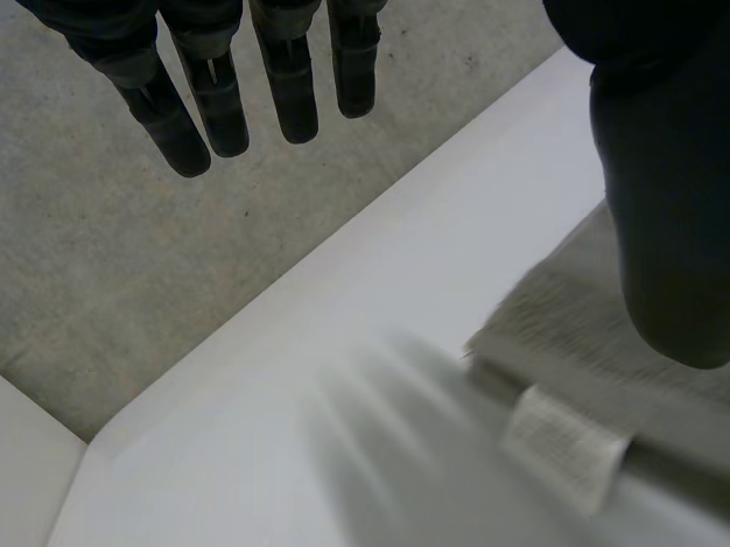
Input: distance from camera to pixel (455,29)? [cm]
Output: 69.6
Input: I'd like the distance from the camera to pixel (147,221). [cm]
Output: 59.2
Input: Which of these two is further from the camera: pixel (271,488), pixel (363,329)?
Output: pixel (363,329)
